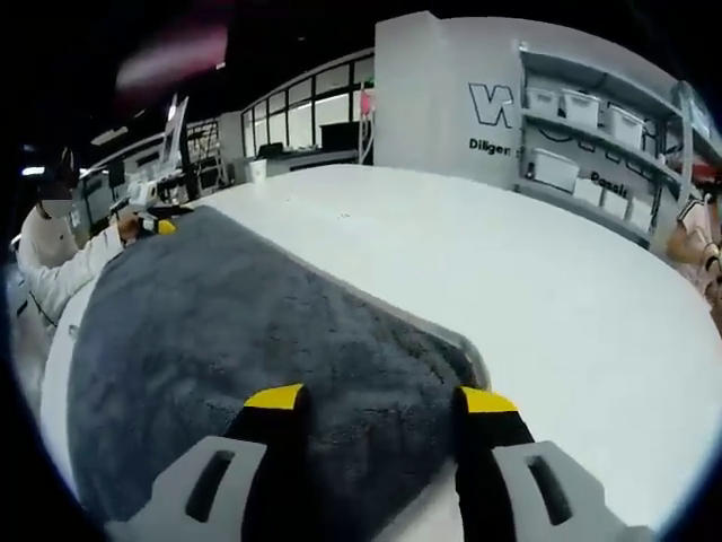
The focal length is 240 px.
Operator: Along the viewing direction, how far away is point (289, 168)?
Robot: The camera is 81.1 inches from point (289, 168).
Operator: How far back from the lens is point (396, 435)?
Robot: About 3.7 inches.
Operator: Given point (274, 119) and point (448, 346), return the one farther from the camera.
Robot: Point (274, 119) is the farther one.
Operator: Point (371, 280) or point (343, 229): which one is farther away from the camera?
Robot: That would be point (343, 229).
